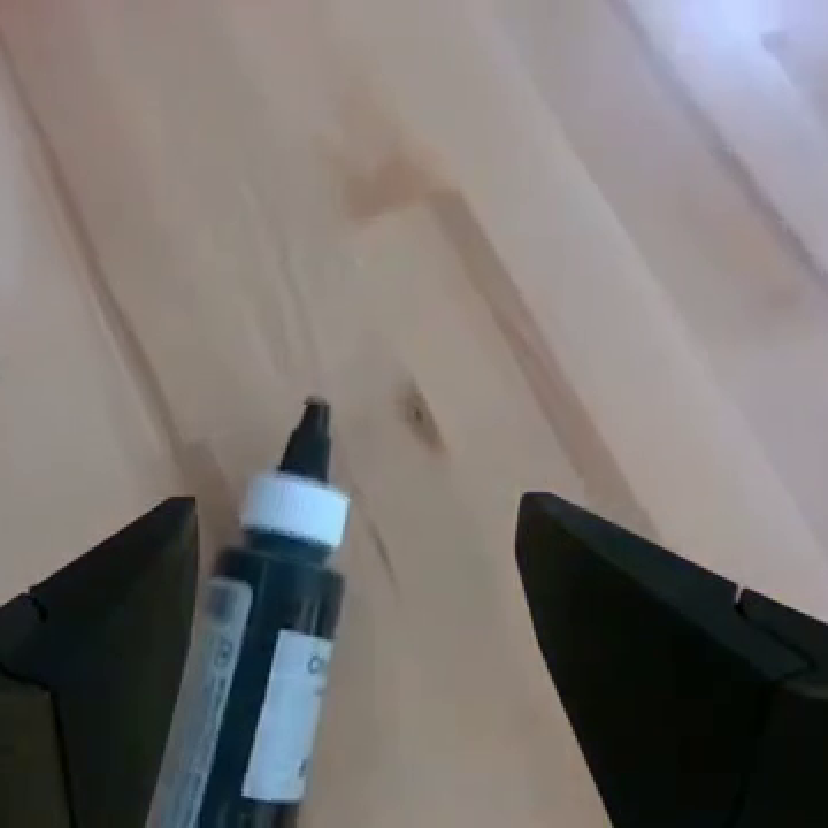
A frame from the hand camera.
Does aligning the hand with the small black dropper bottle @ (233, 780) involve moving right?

No

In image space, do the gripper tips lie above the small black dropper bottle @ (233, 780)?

Yes

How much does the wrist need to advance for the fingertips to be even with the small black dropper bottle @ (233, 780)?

0.033 m

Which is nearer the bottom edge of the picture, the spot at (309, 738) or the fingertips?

The spot at (309, 738)

